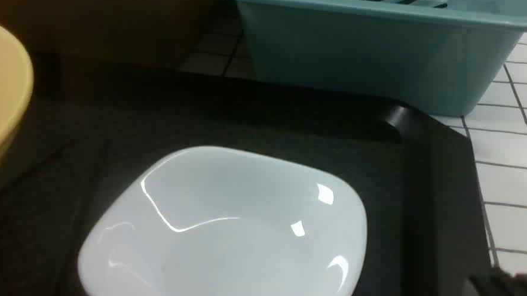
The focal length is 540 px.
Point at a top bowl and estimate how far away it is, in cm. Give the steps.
Pixel: (224, 248)
Opposite edges: (96, 225), (356, 283)
Span in pixels = √((356 − 96)² + (283 − 225)²) = 266 px
Physical span ≈ 13.2 cm
Distance = focal length × physical span ÷ span in pixels = 540 × 13.2 ÷ 266 = 26.8 cm
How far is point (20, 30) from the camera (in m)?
0.420
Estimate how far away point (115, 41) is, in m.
0.416
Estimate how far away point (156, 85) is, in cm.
43.2
